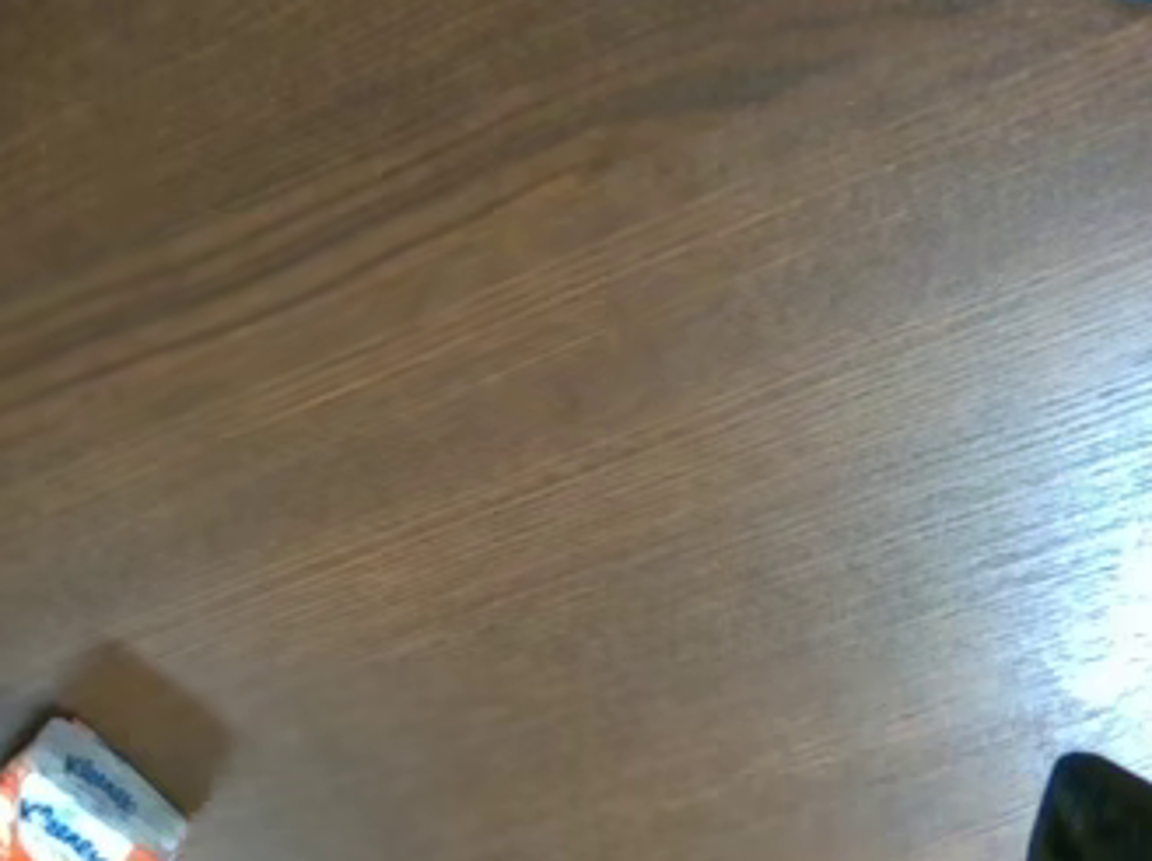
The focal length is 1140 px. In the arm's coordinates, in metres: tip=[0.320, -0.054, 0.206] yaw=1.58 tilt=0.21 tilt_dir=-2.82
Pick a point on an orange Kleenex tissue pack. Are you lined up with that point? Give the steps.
Orange Kleenex tissue pack: pixel (68, 831)
Spot straight below the gripper: (541, 337)
Gap right in the image ~ -0.136 m
Gap up in the image ~ -0.148 m
Image right, in the arm's axes = (cos(yaw), sin(yaw)) = (cos(1.58), sin(1.58)) = (-0.009, 1.000)
Image up, in the arm's axes = (-sin(yaw), cos(yaw)) = (-1.000, -0.009)
Move = gap right * image right + gap up * image up = -0.136 * (-0.009, 1.000) + (-0.148) * (-1.000, -0.009) = (0.149, -0.135) m
New position = tip + move = (0.320, -0.054) + (0.149, -0.135) = (0.469, -0.189) m
Length of the move = sqrt(0.149**2 + (-0.135)**2) = 0.201 m
Lined up (within 0.02 m)? 0.201 >= 0.02, so no
